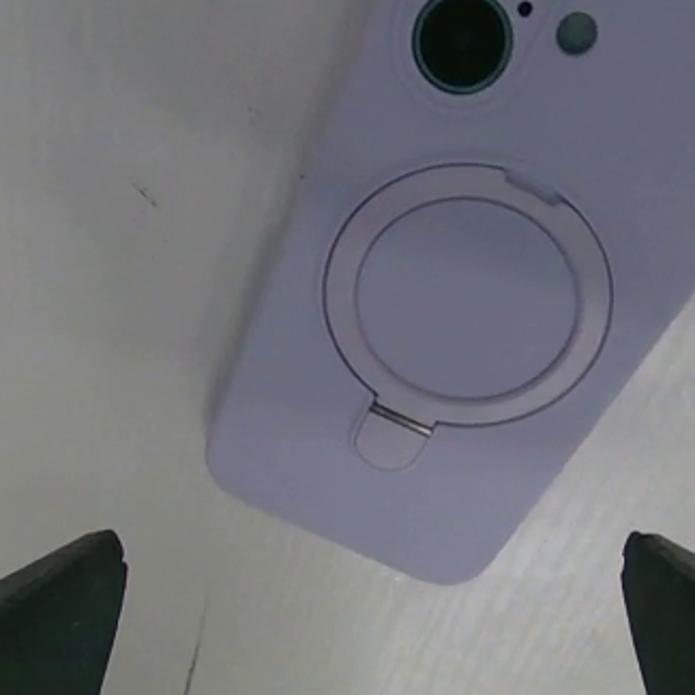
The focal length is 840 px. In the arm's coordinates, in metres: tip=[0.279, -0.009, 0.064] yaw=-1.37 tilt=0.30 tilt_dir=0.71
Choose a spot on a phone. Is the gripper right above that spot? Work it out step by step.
Phone: pixel (573, 106)
Spot straight below the gripper: (407, 394)
Gap right in the picture ≈ 0.028 m
Gap up in the picture ≈ 0.065 m
Picture right, in the arm's axes = (cos(yaw), sin(yaw)) = (cos(-1.37), sin(-1.37)) = (0.199, -0.980)
Picture up, in the arm's axes = (-sin(yaw), cos(yaw)) = (0.980, 0.199)
Move = gap right · picture right + gap up · picture up = 0.028 · (0.199, -0.980) + 0.065 · (0.980, 0.199) = (0.069, -0.015) m
New position = tip + move = (0.279, -0.009) + (0.069, -0.015) = (0.348, -0.024) m
Length of the move = √(0.069² + (-0.015)²) = 0.071 m
Lined up (within 0.02 m)? 0.071 ≥ 0.02, so no
